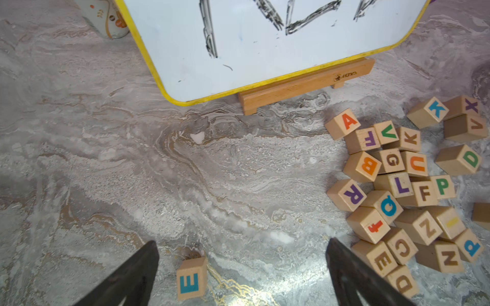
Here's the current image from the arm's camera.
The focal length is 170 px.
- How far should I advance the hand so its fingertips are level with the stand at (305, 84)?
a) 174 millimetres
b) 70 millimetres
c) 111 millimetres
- a)
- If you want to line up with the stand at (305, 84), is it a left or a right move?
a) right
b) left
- a)
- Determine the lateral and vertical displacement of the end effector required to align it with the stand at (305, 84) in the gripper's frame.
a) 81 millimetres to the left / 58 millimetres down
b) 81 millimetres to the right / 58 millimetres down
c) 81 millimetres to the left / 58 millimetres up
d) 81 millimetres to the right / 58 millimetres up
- d)
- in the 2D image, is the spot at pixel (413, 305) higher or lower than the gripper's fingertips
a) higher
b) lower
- b)
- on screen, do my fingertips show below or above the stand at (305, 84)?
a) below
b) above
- a)
